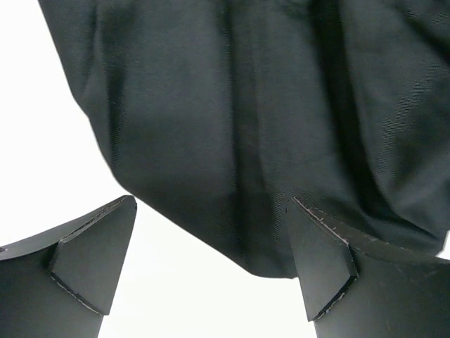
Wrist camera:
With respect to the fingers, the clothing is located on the right.
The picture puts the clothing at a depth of 198 mm.
